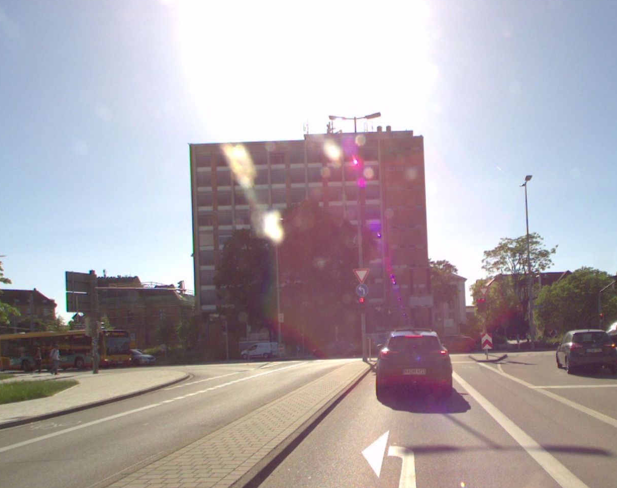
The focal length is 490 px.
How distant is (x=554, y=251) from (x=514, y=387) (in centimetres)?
6932

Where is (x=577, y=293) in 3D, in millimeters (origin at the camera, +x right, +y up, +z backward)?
(28564, -4757, -47729)

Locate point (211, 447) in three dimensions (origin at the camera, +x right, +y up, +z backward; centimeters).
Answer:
(-120, -252, -622)

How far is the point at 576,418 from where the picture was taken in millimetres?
7243

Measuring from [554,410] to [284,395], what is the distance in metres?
6.01

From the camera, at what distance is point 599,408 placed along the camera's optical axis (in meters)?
8.06

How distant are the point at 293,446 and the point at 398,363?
15.7ft

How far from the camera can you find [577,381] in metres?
12.7

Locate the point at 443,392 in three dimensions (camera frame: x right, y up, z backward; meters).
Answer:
(3.08, -3.29, -10.45)

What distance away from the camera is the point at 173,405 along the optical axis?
1207 cm

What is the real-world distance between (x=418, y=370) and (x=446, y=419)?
2.62 meters

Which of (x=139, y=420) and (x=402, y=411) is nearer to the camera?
(x=402, y=411)

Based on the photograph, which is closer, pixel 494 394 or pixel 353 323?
pixel 494 394

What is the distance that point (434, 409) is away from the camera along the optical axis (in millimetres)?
8898

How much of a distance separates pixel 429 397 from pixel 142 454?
627cm

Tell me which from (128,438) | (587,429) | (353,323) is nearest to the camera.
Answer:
(587,429)

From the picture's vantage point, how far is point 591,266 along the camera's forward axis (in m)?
52.0

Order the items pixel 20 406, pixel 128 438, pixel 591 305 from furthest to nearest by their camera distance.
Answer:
pixel 591 305
pixel 20 406
pixel 128 438

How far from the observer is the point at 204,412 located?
33.9 ft

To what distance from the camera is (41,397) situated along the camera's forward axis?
16.5 metres

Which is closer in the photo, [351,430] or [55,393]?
[351,430]

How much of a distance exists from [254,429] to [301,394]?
4.09 metres

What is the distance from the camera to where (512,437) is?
6156 millimetres
